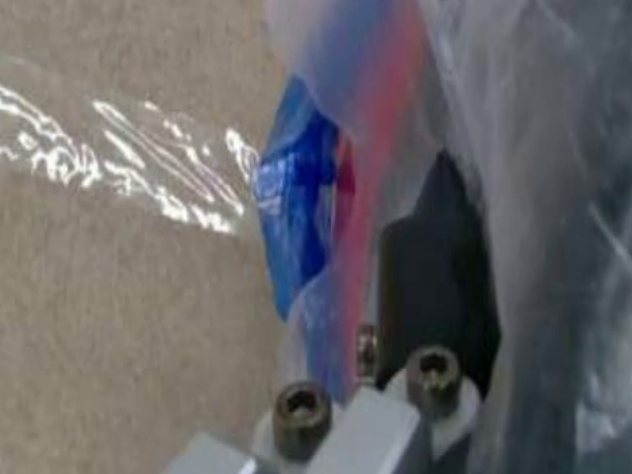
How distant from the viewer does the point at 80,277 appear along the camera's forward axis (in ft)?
1.18

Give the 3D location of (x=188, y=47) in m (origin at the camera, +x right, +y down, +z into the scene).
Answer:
(-0.070, -0.079, 0.377)

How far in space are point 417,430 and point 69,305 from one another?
306mm

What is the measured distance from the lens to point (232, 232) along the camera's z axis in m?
0.37

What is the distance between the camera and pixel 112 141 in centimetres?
36.8

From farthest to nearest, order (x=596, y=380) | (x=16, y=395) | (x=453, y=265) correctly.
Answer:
(x=16, y=395), (x=453, y=265), (x=596, y=380)

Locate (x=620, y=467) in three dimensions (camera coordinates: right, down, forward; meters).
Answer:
(0.038, 0.022, 0.079)

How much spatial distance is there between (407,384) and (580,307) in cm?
2.9

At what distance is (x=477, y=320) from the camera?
106 millimetres

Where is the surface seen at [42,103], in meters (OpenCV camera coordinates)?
(-0.141, -0.053, 0.364)

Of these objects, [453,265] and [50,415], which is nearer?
[453,265]

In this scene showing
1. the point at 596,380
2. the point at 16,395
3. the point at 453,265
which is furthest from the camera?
the point at 16,395

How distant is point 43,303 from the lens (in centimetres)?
35.7

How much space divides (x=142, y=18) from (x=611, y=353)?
0.34 m

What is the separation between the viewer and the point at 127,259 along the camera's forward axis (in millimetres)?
364

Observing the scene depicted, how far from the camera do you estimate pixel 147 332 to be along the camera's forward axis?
0.36 m

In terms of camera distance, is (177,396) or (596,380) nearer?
(596,380)

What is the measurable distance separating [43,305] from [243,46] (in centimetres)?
14.7

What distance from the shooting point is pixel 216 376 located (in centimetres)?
36.5

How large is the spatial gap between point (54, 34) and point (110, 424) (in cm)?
15.7

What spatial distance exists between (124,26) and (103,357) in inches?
5.27

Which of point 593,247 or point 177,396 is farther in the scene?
point 177,396

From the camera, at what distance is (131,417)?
0.36 m
